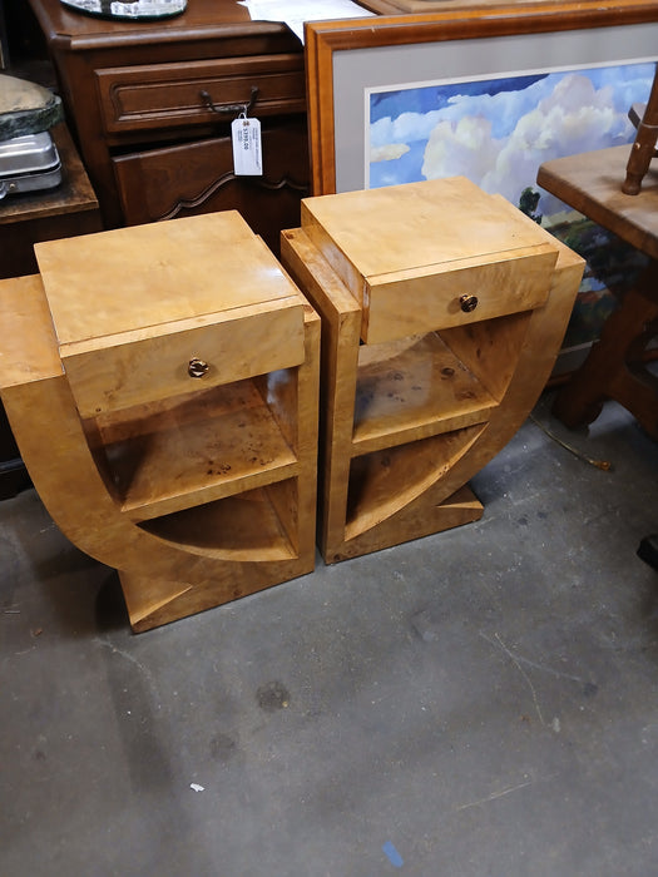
distance from the drawer front @ 179,351 to the dresser drawer @ 198,89?
about 56 cm
Of the drawer front @ 179,351 and the dresser drawer @ 198,89, which has the smaller depth?
the drawer front
Does the white price tag fit in 6.4 cm of space side to side?
yes
How far from the camera would you say the white price tag is?
about 161 cm
What would the dresser drawer @ 198,89 measure tip to tip?
about 32 cm
What is the longest measurement of the drawer front @ 179,351?
about 30 cm
